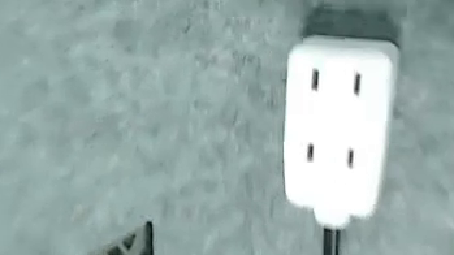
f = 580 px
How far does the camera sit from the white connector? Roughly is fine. About 17cm.
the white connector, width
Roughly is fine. About 3cm.
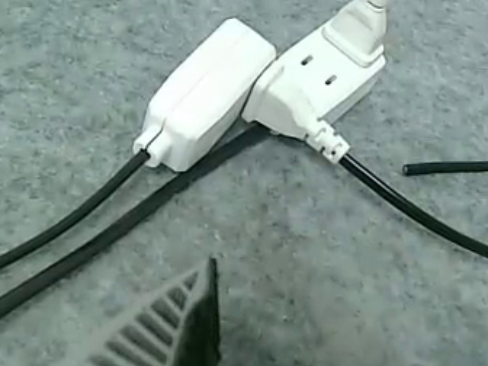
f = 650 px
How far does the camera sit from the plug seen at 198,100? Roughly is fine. About 20cm.
